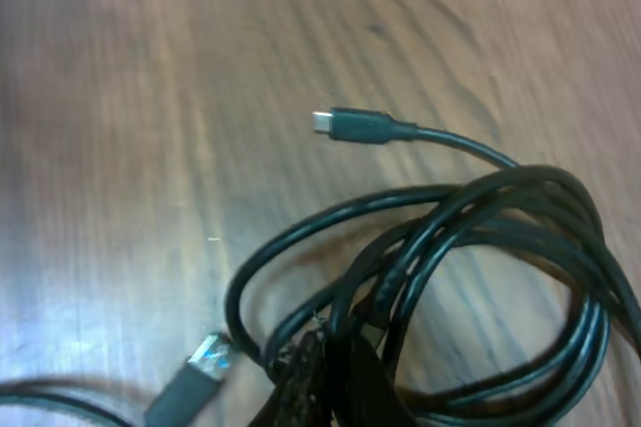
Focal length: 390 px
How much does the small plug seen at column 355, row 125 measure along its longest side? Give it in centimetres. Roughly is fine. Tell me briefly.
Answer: 4 cm, roughly.
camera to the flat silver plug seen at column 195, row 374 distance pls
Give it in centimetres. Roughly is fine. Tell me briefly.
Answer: Roughly 14 cm from the viewpoint.
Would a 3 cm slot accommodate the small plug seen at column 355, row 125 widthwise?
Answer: yes
